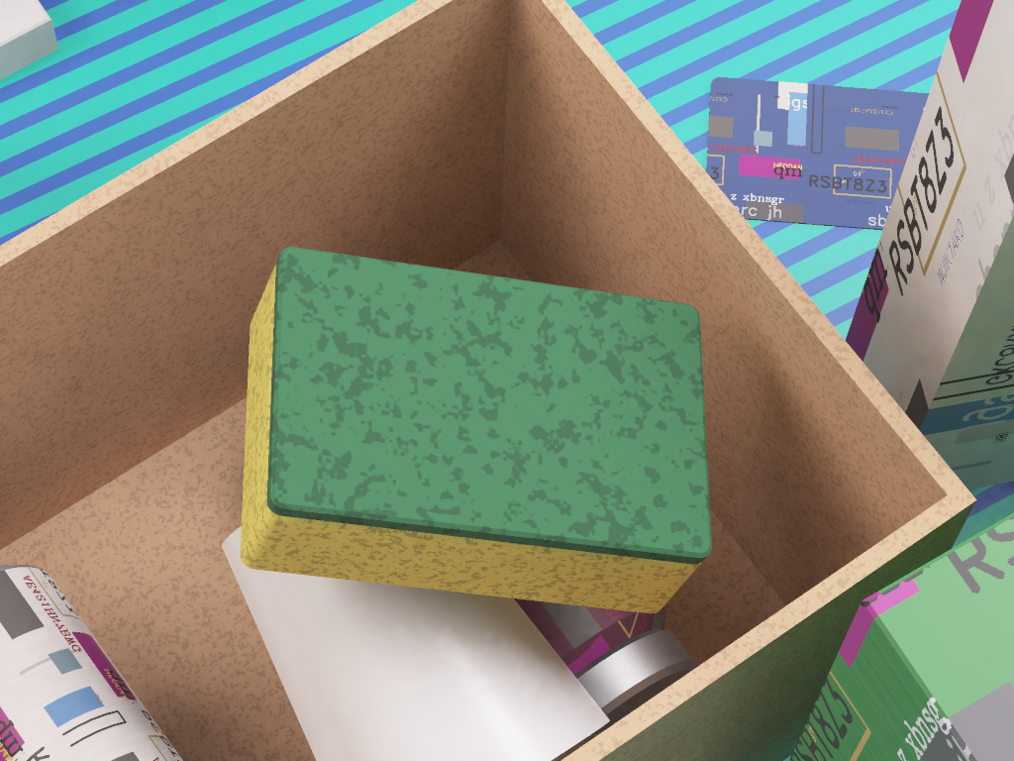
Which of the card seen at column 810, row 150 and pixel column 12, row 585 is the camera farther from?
card seen at column 810, row 150

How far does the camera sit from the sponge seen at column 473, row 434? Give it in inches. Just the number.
25.6

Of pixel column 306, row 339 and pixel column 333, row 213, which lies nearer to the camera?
pixel column 306, row 339

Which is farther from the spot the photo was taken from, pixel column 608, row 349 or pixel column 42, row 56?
pixel column 42, row 56

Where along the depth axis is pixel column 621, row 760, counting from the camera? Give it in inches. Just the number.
25.1

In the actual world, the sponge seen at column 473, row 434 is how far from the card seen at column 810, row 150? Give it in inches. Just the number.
10.8

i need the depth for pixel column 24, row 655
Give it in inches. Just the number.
28.6

